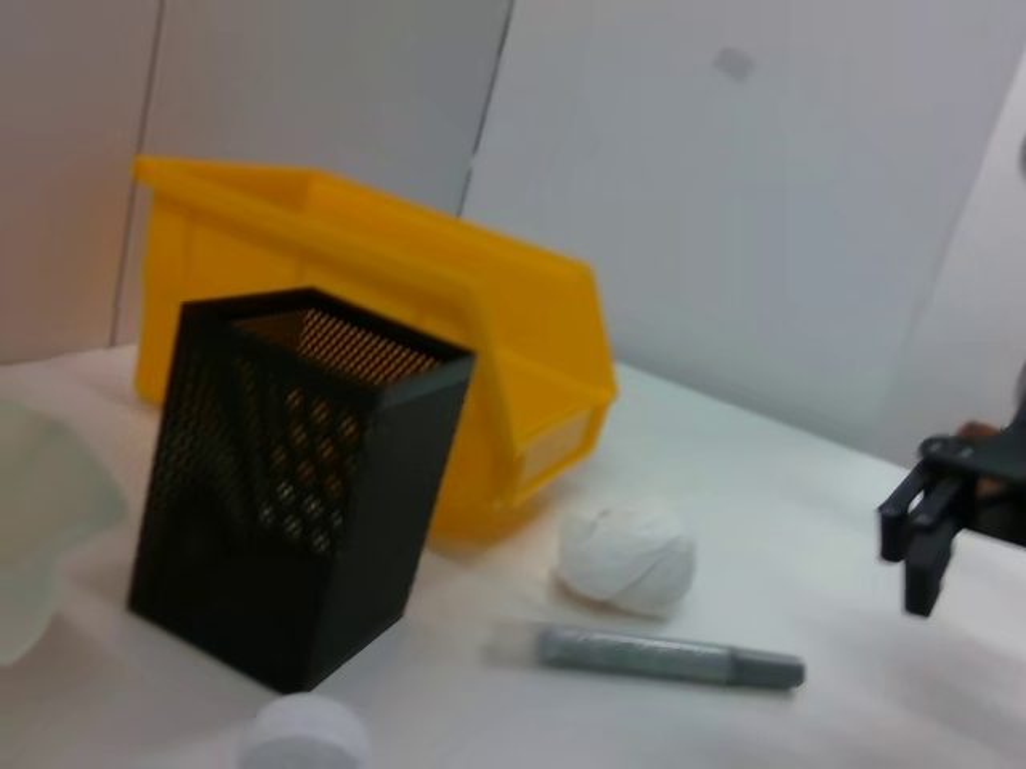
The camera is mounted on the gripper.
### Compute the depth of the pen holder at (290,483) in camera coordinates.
About 29.4 centimetres.

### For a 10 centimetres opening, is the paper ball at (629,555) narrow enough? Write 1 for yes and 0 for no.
1

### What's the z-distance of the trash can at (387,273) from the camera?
About 41.2 centimetres.

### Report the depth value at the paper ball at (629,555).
About 40.0 centimetres.

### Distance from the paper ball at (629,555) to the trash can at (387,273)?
About 15.5 centimetres.

